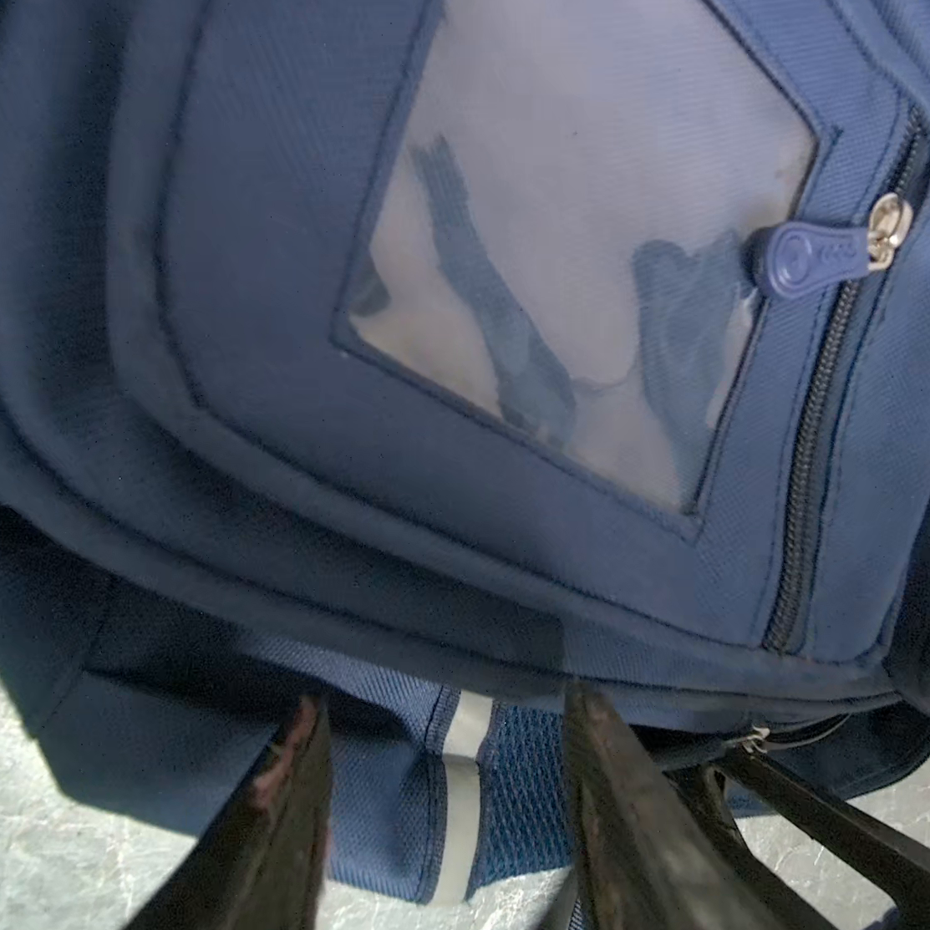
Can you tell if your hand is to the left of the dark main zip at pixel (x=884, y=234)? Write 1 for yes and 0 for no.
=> 1
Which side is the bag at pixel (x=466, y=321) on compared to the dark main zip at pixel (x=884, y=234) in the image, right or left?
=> Left
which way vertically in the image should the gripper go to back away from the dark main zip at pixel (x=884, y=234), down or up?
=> Down
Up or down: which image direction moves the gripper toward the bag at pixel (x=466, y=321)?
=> Up
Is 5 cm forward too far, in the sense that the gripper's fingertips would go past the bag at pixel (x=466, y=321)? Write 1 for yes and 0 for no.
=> 1
